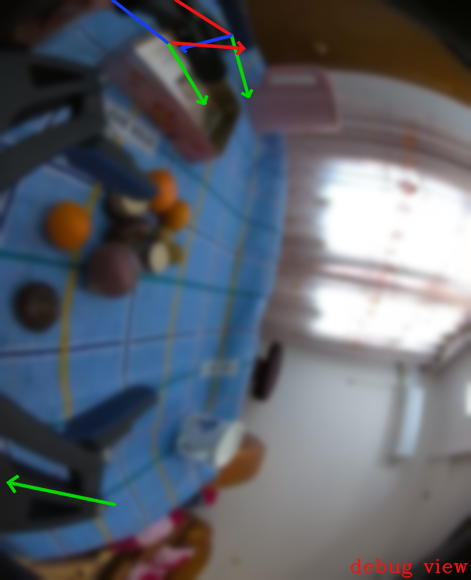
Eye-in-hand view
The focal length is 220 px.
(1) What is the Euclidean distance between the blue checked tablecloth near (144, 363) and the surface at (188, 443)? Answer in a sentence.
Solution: The direct distance between the blue checked tablecloth near (144, 363) and the surface at (188, 443) works out to 20.3 cm.
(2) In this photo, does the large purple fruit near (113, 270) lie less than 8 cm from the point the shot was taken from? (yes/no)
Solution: No
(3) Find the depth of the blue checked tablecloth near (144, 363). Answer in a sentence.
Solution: Along the camera's viewing axis, the blue checked tablecloth near (144, 363) is 25.7 cm out.
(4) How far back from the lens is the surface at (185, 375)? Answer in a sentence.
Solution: The distance from the camera to the surface at (185, 375) is 35.0 cm.
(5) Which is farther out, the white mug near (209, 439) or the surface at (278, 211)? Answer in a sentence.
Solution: Of the white mug near (209, 439) and the surface at (278, 211), the one sitting further away is the surface at (278, 211).
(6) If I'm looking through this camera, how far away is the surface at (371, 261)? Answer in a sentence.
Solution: The camera sees the surface at (371, 261) at a depth of 120.6 cm.
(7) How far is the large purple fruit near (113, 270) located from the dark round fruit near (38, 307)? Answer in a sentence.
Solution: From the large purple fruit near (113, 270) to the dark round fruit near (38, 307) it is 6.8 cm.
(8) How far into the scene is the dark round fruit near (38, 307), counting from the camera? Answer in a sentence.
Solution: The range from the camera to the dark round fruit near (38, 307) is 12.0 cm.
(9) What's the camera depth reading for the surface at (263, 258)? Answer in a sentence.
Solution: The distance between the lens and the surface at (263, 258) is 46.8 cm.
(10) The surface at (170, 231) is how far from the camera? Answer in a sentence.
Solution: Measured from the camera, the surface at (170, 231) is 24.4 cm away.
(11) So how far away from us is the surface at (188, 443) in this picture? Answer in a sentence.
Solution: Measured from the camera, the surface at (188, 443) is 33.3 cm away.
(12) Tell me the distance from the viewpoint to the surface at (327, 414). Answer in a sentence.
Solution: Relative to the camera, the surface at (327, 414) sits at a depth of 193.7 cm.
